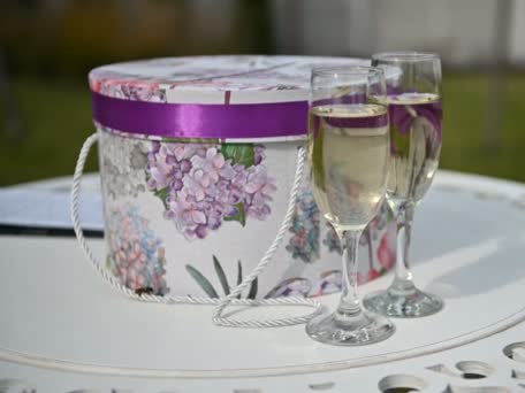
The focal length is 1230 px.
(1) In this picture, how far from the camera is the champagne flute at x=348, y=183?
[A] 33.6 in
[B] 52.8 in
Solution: [A]
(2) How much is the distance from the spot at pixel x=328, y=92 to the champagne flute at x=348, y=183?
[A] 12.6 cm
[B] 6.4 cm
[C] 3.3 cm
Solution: [B]
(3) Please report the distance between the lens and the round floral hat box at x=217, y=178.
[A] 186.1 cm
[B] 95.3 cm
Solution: [B]
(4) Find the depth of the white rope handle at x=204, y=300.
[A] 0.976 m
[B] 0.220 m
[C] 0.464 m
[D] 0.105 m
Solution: [A]
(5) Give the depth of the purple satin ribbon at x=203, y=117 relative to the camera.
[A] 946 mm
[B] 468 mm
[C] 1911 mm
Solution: [A]
